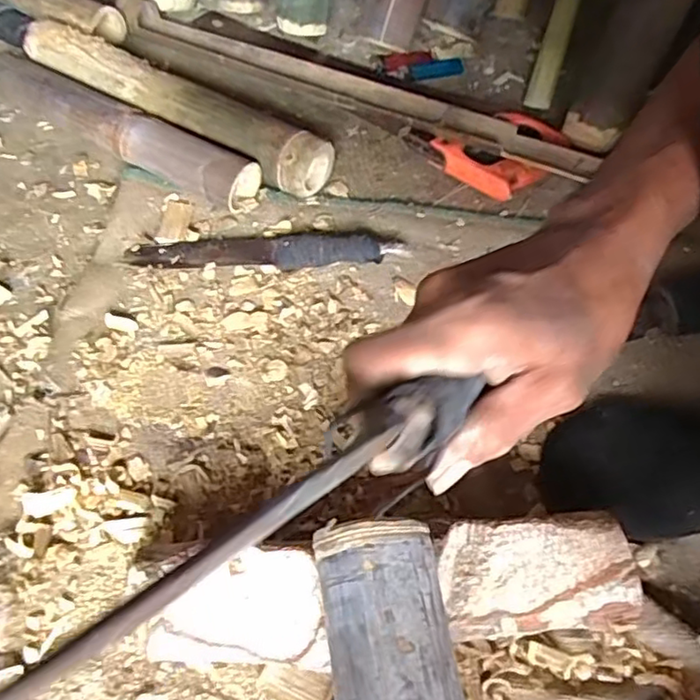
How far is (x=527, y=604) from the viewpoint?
0.41 meters

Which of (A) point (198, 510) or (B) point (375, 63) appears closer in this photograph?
(A) point (198, 510)

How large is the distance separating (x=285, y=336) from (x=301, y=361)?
0.101 feet

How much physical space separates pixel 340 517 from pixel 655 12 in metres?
0.54

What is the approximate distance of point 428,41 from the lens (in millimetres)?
805

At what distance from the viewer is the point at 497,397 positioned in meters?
0.27

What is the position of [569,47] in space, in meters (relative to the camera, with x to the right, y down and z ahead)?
(0.241, -0.338, 0.706)

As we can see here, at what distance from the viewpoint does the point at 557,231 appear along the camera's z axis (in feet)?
0.99

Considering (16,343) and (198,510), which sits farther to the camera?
(16,343)

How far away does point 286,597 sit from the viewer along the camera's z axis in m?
0.41

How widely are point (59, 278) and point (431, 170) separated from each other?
1.355 feet

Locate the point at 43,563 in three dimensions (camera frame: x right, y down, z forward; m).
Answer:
(-0.234, 0.162, 0.452)

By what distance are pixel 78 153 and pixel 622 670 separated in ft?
2.31

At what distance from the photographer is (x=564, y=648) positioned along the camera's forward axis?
44.2 cm

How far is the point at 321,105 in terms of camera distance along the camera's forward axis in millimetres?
733

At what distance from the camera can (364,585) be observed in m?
0.35

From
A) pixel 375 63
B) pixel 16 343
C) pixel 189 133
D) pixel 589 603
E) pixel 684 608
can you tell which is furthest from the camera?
pixel 375 63

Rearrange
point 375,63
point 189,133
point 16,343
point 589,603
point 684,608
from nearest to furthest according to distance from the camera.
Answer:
point 589,603 → point 684,608 → point 16,343 → point 189,133 → point 375,63

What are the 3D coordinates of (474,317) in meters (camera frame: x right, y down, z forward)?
(0.048, -0.013, 0.249)

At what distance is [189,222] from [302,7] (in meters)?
0.33

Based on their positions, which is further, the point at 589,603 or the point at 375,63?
the point at 375,63

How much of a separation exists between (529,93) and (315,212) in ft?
0.98

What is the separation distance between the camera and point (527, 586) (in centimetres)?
41.1
